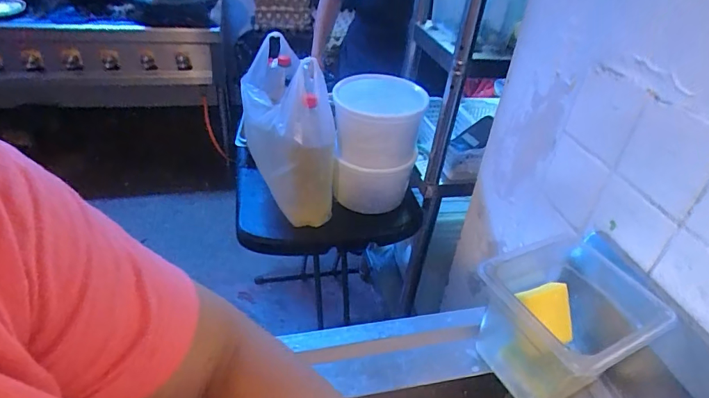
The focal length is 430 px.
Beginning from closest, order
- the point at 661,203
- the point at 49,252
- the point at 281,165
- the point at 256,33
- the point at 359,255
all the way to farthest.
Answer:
1. the point at 49,252
2. the point at 661,203
3. the point at 281,165
4. the point at 359,255
5. the point at 256,33

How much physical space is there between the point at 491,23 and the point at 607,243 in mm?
481

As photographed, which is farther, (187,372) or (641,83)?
(641,83)

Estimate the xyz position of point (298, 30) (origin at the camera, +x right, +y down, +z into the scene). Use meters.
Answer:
(-0.287, -0.871, 2.249)

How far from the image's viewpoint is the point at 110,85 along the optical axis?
6.960 feet

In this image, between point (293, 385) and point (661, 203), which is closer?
point (293, 385)

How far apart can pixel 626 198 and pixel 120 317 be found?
1.840 feet

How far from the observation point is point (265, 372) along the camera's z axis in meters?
0.288

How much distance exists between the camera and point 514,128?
2.352 ft

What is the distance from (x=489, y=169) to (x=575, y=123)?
0.258 metres

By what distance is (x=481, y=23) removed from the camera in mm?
800

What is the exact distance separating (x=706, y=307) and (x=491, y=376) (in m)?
0.247

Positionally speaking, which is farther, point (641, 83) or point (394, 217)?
point (394, 217)

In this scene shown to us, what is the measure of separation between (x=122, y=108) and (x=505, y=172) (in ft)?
6.794

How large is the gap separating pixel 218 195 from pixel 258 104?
1153 mm

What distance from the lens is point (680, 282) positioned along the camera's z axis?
0.480 meters

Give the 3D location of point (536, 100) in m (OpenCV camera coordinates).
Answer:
(0.281, -0.152, 0.661)

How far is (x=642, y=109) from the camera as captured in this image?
0.498 meters

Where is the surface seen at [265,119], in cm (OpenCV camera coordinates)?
(-17.8, -16.1, 88.0)

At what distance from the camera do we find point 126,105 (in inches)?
87.93

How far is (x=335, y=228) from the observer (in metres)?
0.967

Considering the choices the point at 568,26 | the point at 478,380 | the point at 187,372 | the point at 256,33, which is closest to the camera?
the point at 187,372

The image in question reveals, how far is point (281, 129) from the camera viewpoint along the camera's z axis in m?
0.862
